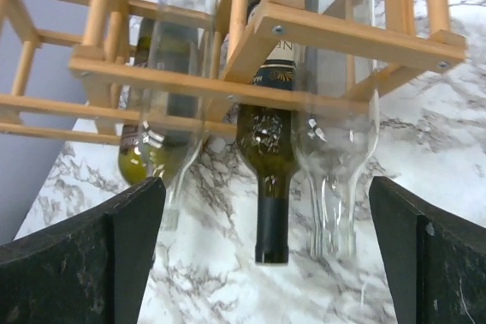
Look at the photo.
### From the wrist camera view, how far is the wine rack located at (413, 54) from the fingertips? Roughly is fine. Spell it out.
Twelve centimetres

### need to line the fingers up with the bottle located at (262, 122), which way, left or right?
Left

